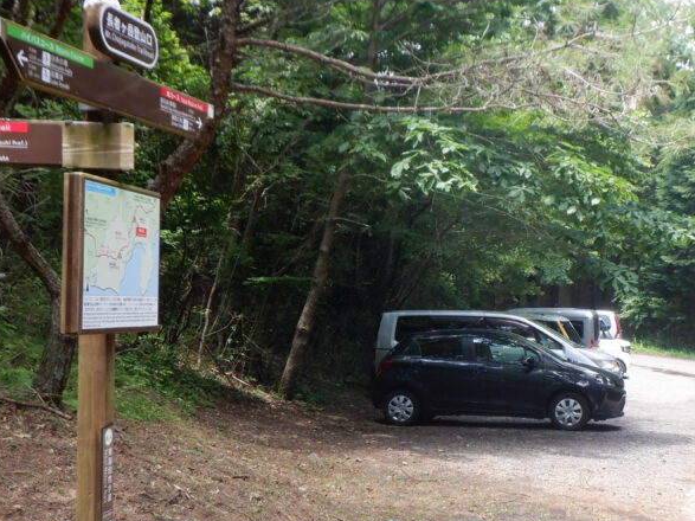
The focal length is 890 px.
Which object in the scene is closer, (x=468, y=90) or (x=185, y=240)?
(x=468, y=90)

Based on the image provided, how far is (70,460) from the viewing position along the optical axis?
22.2ft

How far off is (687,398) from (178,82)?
1344cm

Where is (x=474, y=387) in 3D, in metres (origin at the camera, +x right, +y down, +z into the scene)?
(2.05, 2.06, 14.16)

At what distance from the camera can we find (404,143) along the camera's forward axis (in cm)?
1218

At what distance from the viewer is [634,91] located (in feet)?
31.3

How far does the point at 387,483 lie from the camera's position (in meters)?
9.14

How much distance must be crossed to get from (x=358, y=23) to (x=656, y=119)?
5.70m

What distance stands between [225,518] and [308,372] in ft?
37.8

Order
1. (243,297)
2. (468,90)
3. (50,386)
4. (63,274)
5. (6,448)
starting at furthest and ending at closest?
(243,297) → (468,90) → (50,386) → (6,448) → (63,274)

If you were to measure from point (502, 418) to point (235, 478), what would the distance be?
8.62m

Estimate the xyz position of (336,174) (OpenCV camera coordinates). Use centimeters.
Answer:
(-17, -142, 1494)

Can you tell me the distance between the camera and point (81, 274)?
3.79 metres

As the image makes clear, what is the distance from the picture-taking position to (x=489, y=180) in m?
13.1

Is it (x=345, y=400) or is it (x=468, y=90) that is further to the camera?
(x=345, y=400)

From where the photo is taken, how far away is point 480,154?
12.0 meters

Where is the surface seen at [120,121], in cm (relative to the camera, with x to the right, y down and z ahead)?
(-110, -67, 443)

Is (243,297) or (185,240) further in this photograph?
(243,297)

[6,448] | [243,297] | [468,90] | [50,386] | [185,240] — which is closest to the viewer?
[6,448]

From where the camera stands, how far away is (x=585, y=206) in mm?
12185

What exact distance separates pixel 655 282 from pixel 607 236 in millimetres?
29966

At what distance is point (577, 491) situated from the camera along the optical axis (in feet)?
28.9

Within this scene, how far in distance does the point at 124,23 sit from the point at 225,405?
9388 mm
